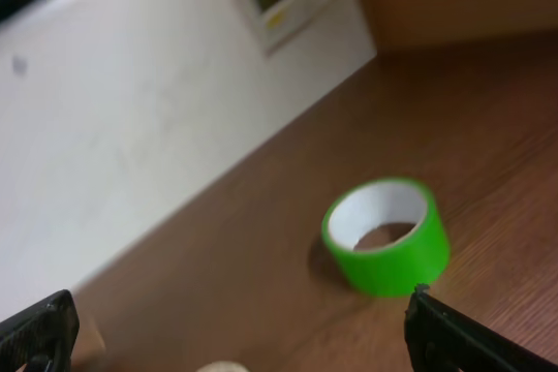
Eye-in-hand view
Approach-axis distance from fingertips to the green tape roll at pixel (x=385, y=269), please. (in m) about 0.127 meters
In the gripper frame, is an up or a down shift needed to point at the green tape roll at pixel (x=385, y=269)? down
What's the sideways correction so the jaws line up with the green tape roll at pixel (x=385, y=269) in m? 0.105 meters right
